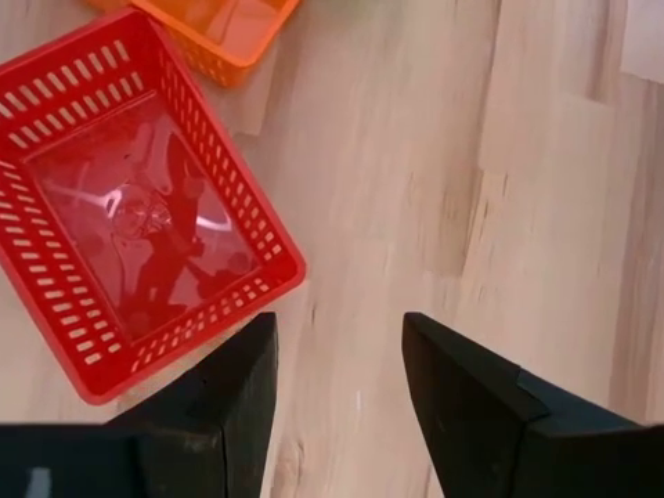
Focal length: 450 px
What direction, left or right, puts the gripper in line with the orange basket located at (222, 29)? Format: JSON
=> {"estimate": "left"}
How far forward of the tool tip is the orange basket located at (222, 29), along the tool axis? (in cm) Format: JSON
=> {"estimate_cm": 19.9}
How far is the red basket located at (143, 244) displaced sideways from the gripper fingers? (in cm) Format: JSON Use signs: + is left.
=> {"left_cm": 10.0}
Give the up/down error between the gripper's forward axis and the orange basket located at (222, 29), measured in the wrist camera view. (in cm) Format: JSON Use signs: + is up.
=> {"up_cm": 8.6}
